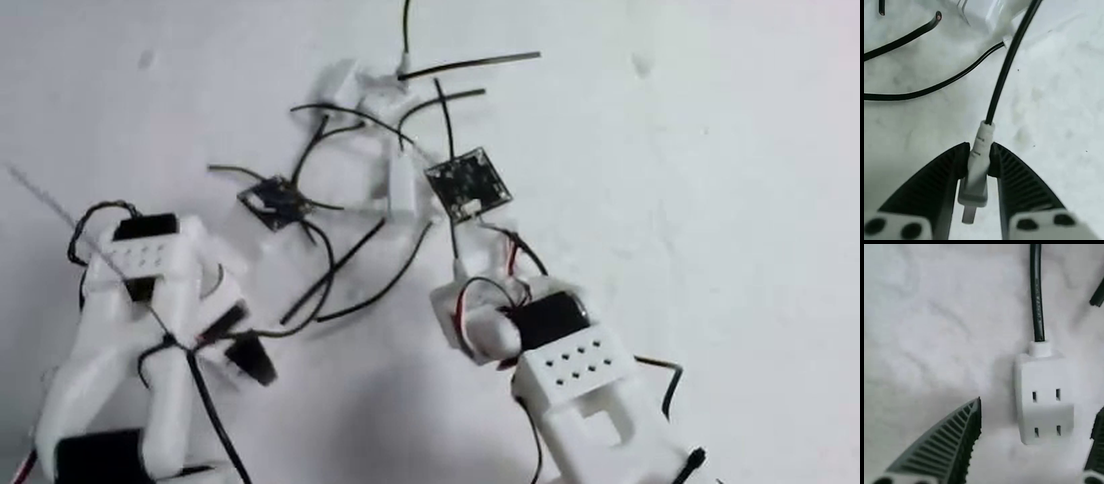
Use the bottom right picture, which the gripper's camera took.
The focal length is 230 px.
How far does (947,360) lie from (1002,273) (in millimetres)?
56

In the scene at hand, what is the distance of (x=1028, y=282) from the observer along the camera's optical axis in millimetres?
113

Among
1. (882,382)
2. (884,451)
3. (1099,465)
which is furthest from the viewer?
(884,451)

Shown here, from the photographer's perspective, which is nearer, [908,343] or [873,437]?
[908,343]

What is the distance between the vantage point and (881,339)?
0.13 metres

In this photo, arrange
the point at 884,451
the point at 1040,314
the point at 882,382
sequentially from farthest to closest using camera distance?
the point at 884,451
the point at 882,382
the point at 1040,314

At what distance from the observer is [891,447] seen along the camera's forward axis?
15.7 cm

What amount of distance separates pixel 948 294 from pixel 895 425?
0.300 feet

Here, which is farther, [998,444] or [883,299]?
[998,444]

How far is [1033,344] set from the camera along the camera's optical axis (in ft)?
0.39

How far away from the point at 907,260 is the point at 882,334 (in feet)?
0.14

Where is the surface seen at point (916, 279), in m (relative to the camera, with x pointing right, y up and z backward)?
(-0.034, 0.042, -0.115)

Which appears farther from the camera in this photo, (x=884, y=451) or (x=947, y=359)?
(x=884, y=451)

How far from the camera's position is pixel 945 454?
0.09 m

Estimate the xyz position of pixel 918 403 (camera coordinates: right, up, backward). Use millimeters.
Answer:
(-41, -24, -143)

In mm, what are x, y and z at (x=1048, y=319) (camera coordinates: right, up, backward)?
(34, 24, -119)

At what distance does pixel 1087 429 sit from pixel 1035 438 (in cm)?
4.4

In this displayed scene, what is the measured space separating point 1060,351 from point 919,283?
0.271 ft

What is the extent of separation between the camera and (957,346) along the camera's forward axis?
0.13m

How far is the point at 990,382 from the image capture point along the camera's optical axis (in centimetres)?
13.5

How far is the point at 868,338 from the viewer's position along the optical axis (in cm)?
12.9

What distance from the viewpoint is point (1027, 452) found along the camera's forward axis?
153 mm

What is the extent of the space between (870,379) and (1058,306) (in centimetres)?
11.5
